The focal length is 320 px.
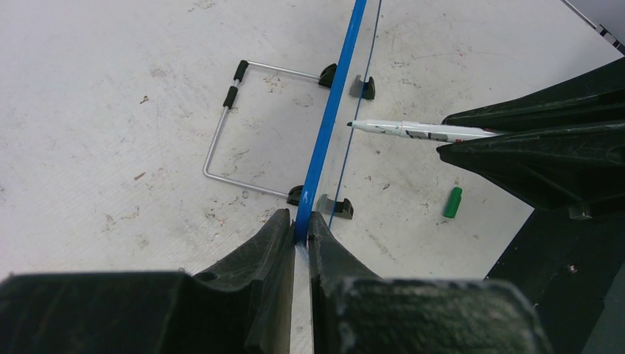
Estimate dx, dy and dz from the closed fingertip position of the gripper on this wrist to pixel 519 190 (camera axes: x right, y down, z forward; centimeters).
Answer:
(13.5, -1.1, 4.6)

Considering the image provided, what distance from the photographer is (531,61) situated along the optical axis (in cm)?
49.7

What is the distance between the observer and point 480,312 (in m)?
0.032

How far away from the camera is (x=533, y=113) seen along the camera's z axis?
0.569 feet

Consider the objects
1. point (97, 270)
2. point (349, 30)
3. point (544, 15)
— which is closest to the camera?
point (349, 30)

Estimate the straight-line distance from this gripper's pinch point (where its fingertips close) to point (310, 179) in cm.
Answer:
2.5

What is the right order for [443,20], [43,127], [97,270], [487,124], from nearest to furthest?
[487,124], [97,270], [43,127], [443,20]

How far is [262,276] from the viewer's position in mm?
73

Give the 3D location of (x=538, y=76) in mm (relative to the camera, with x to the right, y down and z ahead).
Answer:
(354, -163, 490)

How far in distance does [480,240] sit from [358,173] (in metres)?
0.171

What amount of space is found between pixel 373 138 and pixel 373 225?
11.0 centimetres

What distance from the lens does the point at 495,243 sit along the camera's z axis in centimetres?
38.8

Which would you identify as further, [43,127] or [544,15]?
[544,15]

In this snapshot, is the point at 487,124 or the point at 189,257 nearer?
the point at 487,124

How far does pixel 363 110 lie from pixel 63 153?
0.342 meters

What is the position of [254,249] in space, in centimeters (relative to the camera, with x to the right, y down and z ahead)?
(-1.7, 2.0, 9.4)

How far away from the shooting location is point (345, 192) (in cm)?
37.2

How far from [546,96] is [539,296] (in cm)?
31.0

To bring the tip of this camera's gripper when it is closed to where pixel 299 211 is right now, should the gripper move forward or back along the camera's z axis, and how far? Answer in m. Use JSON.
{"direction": "back", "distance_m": 0.018}

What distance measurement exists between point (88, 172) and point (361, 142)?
0.304 meters

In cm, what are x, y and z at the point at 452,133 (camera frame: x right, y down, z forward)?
(8.3, -2.8, 18.5)

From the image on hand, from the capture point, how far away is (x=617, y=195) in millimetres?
165

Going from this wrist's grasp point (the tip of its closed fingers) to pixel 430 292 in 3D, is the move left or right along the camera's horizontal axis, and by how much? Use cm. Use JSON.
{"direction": "right", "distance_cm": 1.8}

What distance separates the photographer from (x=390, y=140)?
0.405 meters

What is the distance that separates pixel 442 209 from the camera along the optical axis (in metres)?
0.389

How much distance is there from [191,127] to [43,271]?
197 millimetres
